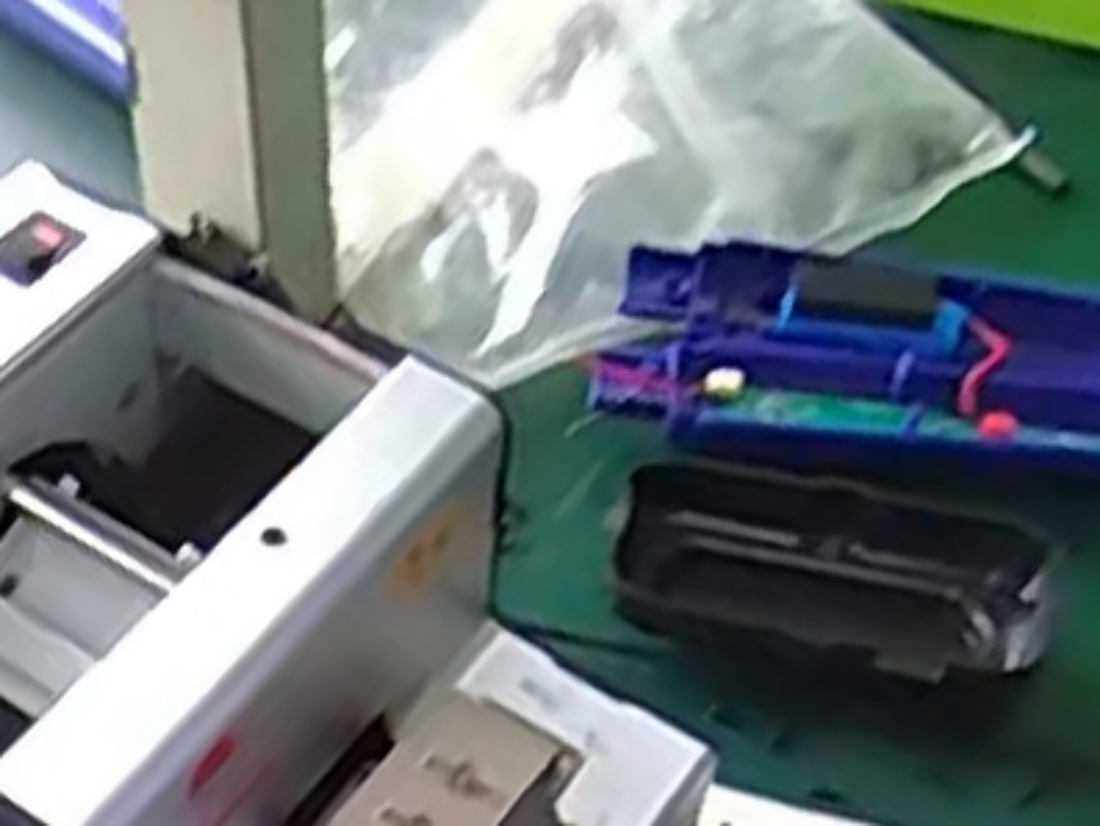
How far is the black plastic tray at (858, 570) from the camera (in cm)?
51.1
